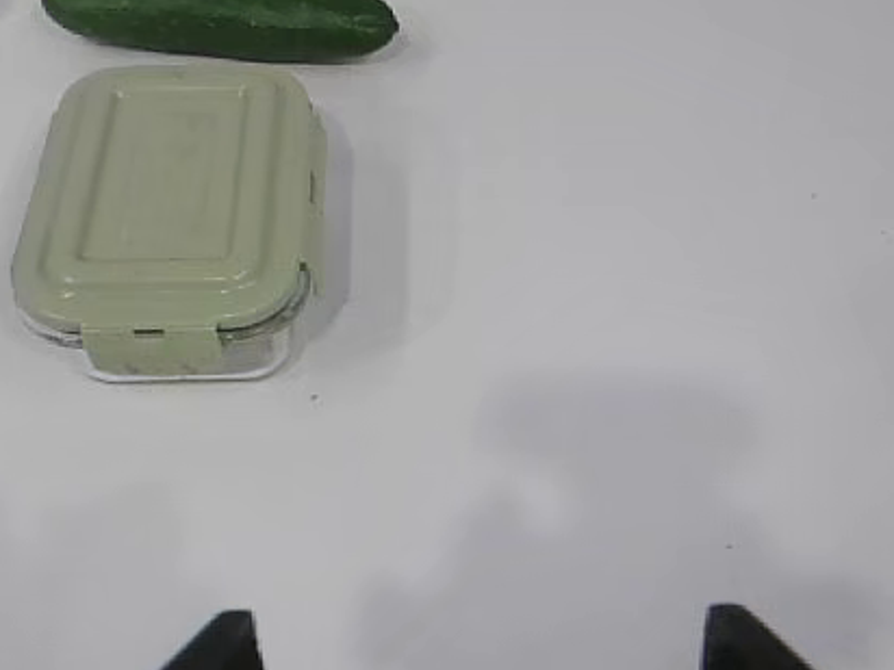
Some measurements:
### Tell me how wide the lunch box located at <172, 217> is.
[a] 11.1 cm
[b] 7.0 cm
a

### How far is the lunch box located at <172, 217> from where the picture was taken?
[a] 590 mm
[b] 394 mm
b

